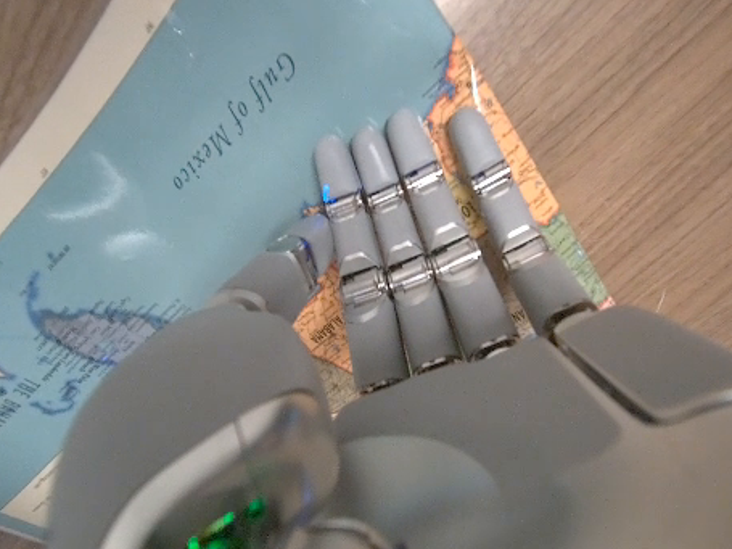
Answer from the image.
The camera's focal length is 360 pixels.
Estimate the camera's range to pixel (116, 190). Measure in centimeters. Estimated at 16.9 cm.
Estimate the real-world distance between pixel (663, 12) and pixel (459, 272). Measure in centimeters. Straight line: 13.2 cm.
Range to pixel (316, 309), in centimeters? 18.3 cm, roughly.
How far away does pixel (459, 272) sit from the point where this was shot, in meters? I'd estimate 0.111 m.
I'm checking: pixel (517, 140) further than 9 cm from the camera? Yes.
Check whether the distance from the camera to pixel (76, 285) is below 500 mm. Yes.
